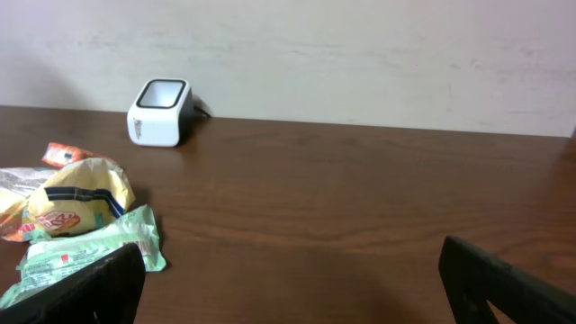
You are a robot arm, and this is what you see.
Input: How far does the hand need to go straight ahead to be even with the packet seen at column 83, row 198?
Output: 174mm from the fingertips.
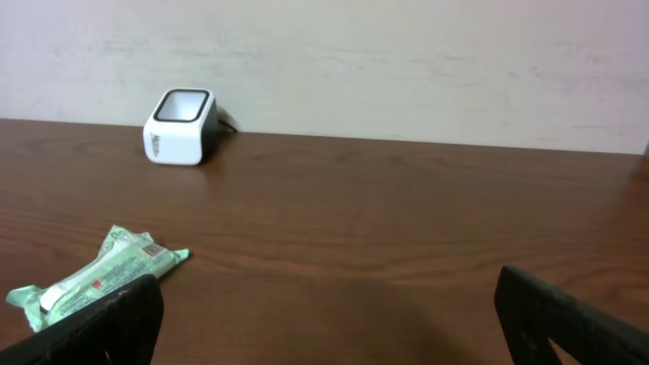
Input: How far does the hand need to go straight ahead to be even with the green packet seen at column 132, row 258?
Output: 165mm from the fingertips.
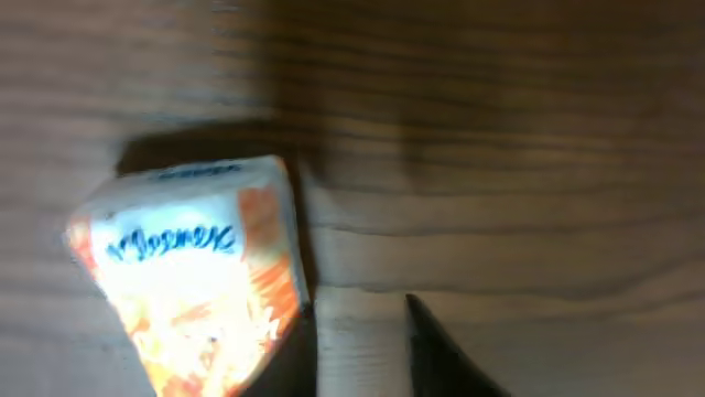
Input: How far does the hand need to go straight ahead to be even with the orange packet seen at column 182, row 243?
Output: 6mm from the fingertips.
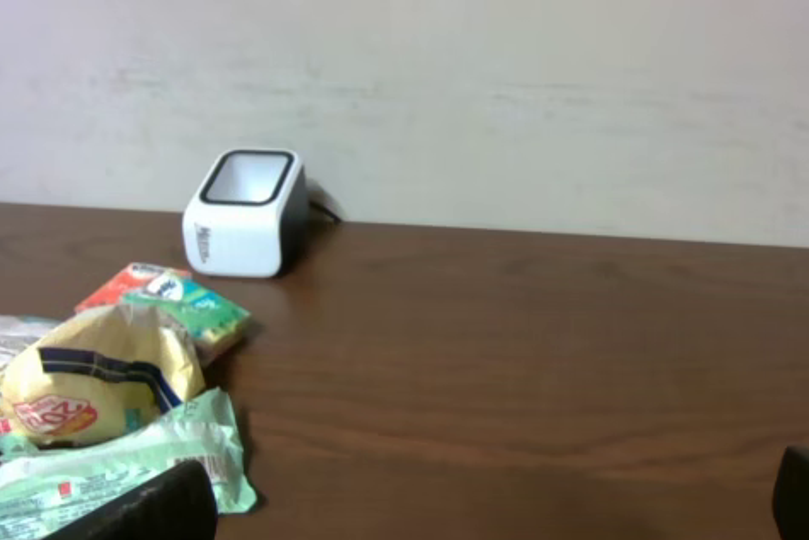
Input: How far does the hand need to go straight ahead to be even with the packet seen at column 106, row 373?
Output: 178mm from the fingertips.
